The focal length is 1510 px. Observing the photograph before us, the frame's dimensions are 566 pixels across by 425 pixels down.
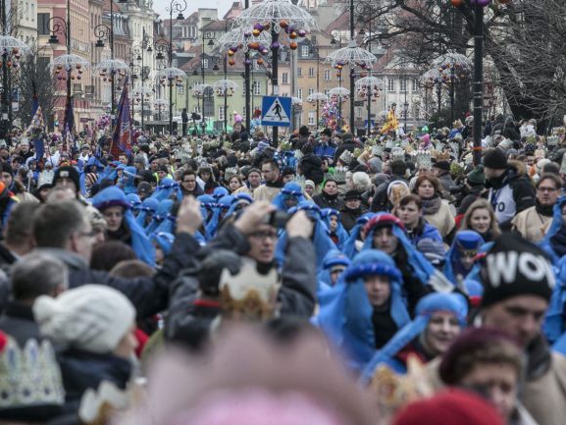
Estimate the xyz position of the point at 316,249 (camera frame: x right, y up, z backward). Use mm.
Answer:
(239, -267, -10799)

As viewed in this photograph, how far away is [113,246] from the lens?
764 cm

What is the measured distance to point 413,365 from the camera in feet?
15.1

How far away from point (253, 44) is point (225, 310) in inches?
831

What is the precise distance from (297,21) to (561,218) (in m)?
15.3

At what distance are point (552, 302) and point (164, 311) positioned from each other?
2.08 meters

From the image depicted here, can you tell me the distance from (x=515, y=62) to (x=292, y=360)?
25.8 m

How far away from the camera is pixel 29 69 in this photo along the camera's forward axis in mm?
55457

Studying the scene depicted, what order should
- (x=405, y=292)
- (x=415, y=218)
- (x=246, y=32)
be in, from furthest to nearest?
(x=246, y=32) > (x=415, y=218) > (x=405, y=292)

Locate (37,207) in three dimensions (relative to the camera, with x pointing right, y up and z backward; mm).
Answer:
(-1218, 24, -7479)

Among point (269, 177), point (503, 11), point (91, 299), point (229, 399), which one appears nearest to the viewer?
point (229, 399)

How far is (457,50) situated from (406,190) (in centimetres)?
3329

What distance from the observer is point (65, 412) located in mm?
4827

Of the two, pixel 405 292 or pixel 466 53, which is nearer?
pixel 405 292

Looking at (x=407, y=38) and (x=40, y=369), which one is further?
(x=407, y=38)

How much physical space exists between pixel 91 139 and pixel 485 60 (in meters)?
20.4

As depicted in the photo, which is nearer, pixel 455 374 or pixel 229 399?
pixel 229 399

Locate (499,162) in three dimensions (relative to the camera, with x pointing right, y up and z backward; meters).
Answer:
(1.91, 0.44, -13.31)

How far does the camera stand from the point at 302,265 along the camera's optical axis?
6286mm

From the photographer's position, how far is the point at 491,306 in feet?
16.3

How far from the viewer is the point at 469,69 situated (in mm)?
38978

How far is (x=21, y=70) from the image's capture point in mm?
57545

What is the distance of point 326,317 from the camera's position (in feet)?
23.2
